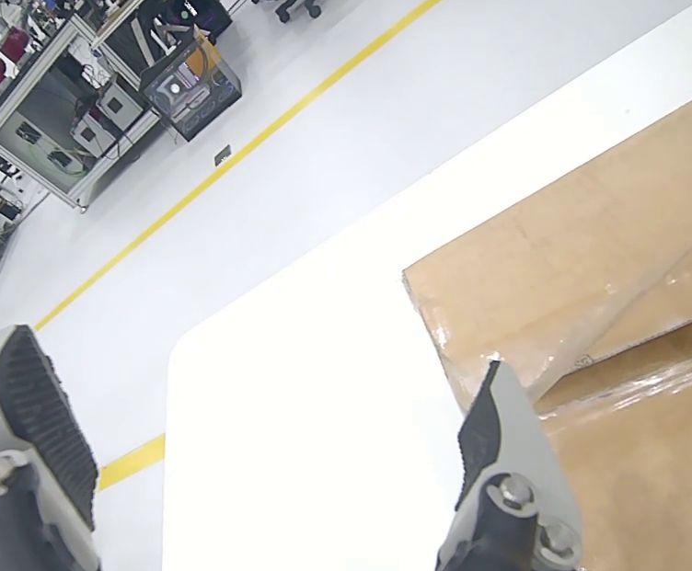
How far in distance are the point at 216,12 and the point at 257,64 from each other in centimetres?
125.0

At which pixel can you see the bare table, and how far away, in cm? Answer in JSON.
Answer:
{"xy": [564, 121], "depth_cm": 53.9}

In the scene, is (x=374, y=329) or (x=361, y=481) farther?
(x=374, y=329)

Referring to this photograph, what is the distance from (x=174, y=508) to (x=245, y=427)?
141 mm

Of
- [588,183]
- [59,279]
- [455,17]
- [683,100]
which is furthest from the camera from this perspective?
[59,279]

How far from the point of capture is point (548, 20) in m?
1.691

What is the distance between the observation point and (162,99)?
8.753ft

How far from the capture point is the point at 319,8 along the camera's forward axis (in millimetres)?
2740

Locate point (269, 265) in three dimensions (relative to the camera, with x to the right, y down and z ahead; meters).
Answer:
(-0.294, -0.079, 1.697)

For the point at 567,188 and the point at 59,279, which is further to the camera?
the point at 59,279

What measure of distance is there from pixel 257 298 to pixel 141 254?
199.8 cm

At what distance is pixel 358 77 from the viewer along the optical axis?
2127 millimetres

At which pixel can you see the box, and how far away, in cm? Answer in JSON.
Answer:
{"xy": [686, 475], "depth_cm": 18.7}

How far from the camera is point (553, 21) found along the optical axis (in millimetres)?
1672

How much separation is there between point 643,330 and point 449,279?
0.105 meters

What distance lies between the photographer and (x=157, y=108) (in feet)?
8.791

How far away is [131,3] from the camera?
2587 mm

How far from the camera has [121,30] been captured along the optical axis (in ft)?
8.968

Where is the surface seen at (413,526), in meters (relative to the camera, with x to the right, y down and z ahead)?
(0.060, 0.205, 0.367)
